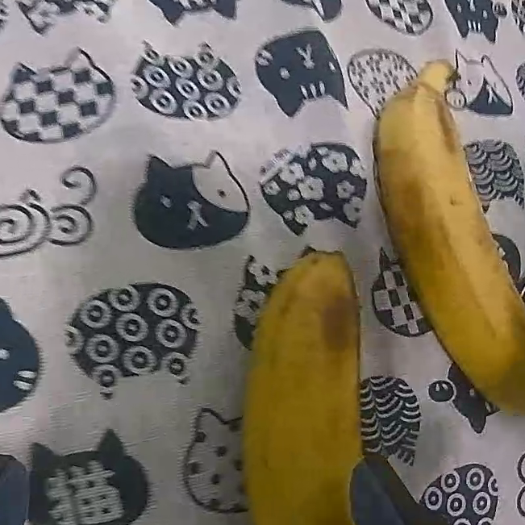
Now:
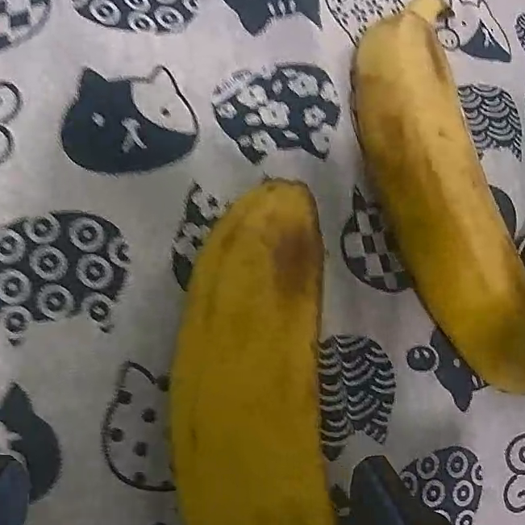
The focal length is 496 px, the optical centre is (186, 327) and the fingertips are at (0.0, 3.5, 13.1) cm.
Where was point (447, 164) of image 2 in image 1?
[457, 227]
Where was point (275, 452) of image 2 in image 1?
[326, 475]
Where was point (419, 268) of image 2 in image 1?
[436, 316]
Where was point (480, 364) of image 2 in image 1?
[491, 392]
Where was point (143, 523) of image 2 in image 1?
out of view
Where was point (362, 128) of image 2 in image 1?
[384, 195]
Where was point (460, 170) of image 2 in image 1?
[469, 231]
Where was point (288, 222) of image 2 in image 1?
[330, 288]
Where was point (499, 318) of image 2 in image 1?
[505, 353]
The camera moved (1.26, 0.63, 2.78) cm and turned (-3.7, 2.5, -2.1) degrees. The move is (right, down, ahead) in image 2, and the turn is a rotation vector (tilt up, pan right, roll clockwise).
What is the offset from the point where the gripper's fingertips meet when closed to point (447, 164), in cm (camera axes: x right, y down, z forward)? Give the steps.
In image 1: (457, 227)
Lens distortion: too large to triangulate
Estimated depth: about 12.1 cm
Right of the camera: about 7.4 cm
Down from the camera: about -4.6 cm
From the fingertips = (right, down, depth) - fingertips = (7.4, -4.6, 12.1) - (0.0, 3.5, 13.1) = (7.4, -8.1, -1.0) cm
Between the fingers? no
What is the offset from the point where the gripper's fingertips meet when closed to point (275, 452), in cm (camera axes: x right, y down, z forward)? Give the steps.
In image 1: (326, 475)
Lens distortion: too large to triangulate
Estimated depth: about 10.2 cm
Right of the camera = (x - centre x) * depth / focal length = (275 - 186) * 10.2 / 496 = 1.8 cm
Down from the camera = (y - centre y) * depth / focal length = (452 - 327) * 10.2 / 496 = 2.6 cm
From the fingertips = (right, down, depth) - fingertips = (1.8, 2.6, 10.2) - (0.0, 3.5, 13.1) = (1.8, -0.9, -2.9) cm
Between the fingers? maybe
